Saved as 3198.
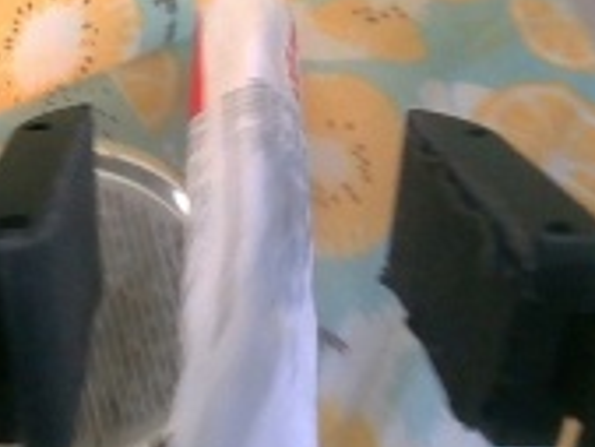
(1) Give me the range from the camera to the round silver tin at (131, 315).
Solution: 5.3 inches
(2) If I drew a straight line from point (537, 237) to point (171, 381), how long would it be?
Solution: 2.9 inches
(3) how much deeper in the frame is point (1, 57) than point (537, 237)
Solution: 3.2 inches
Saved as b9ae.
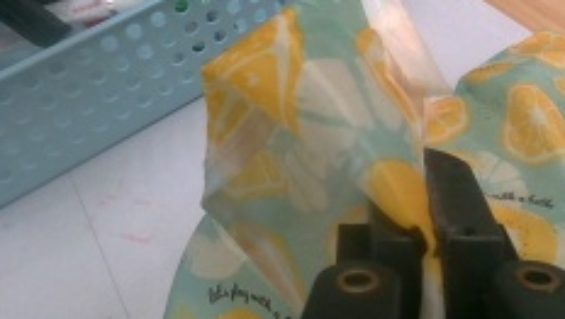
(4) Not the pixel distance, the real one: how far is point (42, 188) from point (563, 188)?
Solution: 11.9 inches
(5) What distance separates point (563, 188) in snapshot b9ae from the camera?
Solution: 9.4 inches
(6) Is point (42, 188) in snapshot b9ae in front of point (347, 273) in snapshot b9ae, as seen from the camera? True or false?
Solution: false
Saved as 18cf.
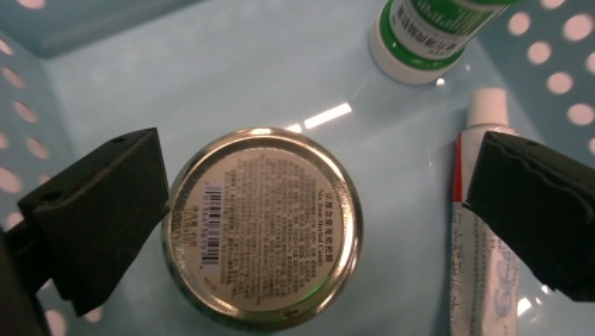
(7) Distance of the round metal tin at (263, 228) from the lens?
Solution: 4.0 inches
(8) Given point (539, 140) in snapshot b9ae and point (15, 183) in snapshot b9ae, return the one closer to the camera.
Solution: point (539, 140) in snapshot b9ae
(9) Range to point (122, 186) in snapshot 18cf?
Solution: 2.6 inches
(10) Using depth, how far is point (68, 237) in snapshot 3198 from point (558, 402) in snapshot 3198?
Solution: 2.4 inches
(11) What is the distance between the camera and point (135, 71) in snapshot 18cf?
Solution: 5.4 inches
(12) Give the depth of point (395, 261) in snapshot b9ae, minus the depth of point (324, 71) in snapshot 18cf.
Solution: -2.5 inches
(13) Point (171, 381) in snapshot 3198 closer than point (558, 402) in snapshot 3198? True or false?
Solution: false
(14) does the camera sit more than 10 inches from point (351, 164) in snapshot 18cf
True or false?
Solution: false
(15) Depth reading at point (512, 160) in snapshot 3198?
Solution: 4.1 inches
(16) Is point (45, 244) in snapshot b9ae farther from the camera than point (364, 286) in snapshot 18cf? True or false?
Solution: true
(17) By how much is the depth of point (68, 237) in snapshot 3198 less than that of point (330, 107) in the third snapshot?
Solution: 1.8 inches
